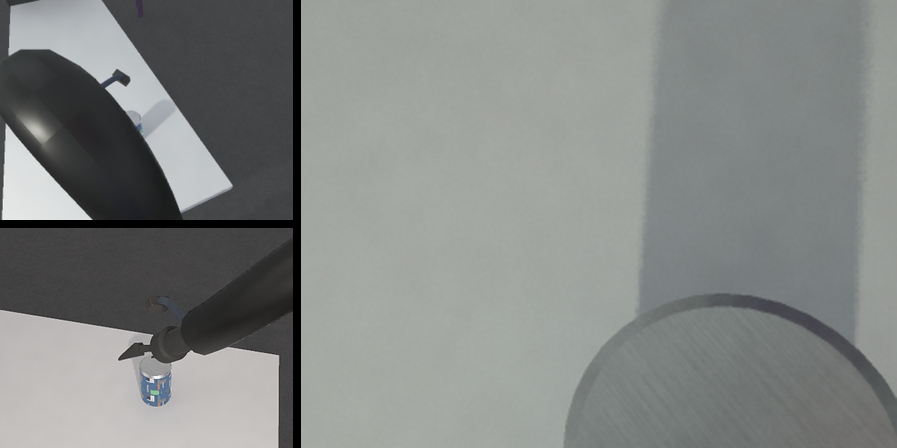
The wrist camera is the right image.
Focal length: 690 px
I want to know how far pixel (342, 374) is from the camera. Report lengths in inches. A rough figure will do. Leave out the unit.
12
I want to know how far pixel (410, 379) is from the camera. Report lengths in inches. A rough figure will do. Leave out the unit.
11
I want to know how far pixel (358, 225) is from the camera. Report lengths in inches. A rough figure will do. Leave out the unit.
12
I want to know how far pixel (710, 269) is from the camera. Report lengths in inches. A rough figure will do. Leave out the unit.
11
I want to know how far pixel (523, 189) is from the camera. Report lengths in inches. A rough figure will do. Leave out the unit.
12
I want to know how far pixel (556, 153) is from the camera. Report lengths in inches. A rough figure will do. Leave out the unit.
12
